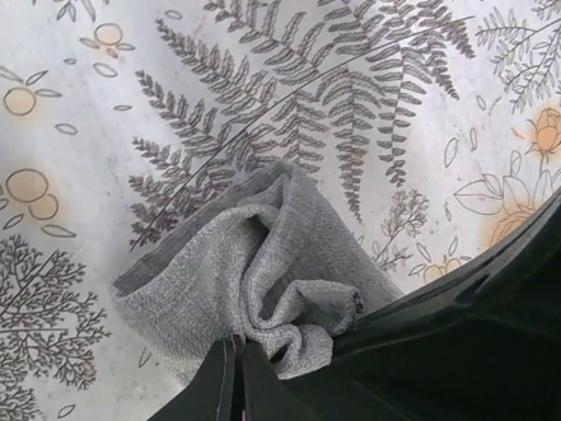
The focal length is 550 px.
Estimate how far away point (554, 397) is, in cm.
10.4
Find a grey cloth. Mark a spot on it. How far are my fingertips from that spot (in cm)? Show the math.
Where the fingertips would meet: pixel (240, 347), depth ≈ 14.9 cm
Grey cloth: pixel (262, 272), depth ≈ 14.8 cm
Forward = object depth - fingertip depth = 14.8 - 14.9 = -0.1 cm
Right of the fingertips ≈ 0.6 cm
Down from the fingertips ≈ -2.0 cm
Total distance = sqrt(forward^2 + right^2 + down^2) = sqrt((-0.1)^2 + 0.6^2 + (-2.0)^2) = 2.1 cm
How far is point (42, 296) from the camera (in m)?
0.160
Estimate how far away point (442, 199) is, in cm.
21.4
